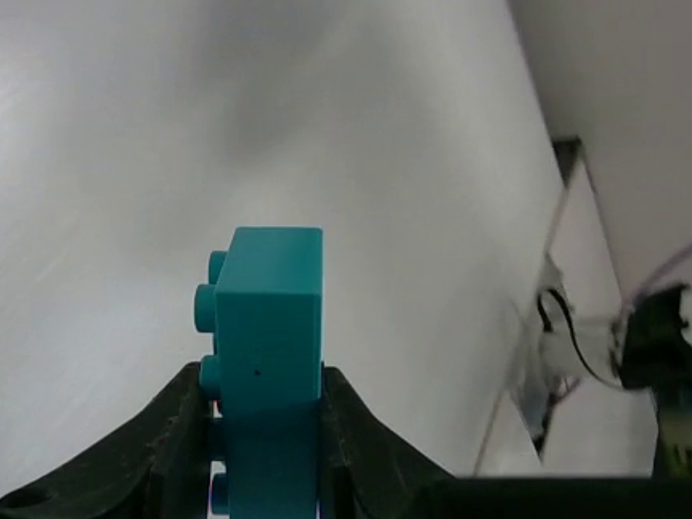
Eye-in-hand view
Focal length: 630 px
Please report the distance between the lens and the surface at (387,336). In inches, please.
About 18.3 in.
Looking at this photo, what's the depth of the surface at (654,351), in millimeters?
Its depth is about 608 mm.
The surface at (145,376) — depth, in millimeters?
About 287 mm.
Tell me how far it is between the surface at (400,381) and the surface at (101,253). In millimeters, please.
About 269 mm.
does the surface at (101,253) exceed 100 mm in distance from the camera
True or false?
true
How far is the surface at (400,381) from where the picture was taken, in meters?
Close to 0.476 m.
